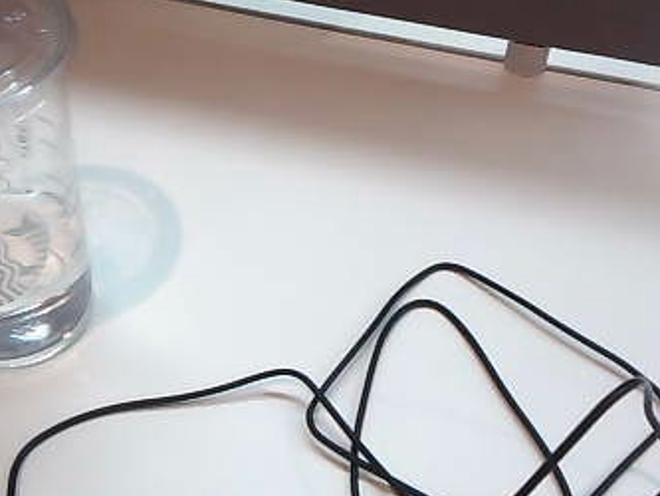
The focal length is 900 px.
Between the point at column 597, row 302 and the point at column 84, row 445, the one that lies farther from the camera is the point at column 597, row 302.
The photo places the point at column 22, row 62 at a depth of 282 millimeters.
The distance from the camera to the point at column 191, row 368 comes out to 378 millimeters.
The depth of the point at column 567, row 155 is 475 millimeters.
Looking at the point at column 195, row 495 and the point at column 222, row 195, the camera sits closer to the point at column 195, row 495.
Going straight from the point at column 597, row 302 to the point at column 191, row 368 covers 182 millimeters.
